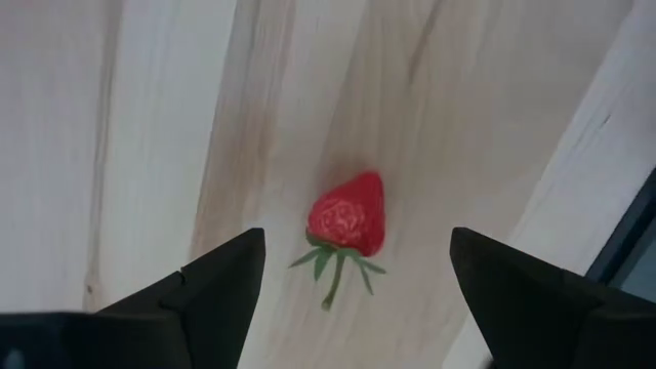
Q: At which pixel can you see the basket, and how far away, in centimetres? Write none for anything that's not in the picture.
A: none
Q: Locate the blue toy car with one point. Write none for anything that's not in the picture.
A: none
